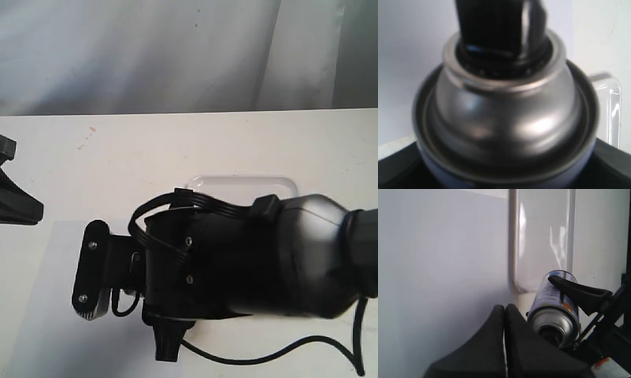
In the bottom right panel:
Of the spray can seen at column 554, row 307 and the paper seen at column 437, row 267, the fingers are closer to the spray can.
